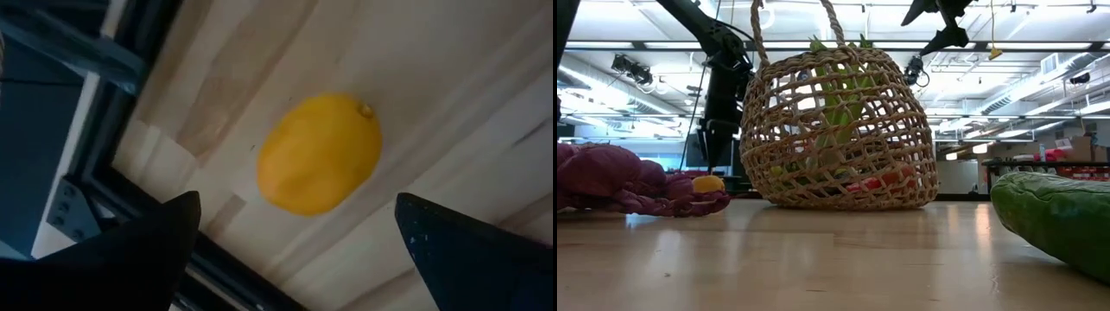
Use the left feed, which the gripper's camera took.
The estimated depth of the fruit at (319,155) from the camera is 126 millimetres.
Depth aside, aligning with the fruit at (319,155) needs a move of 9 millimetres to the right and 13 millimetres up.
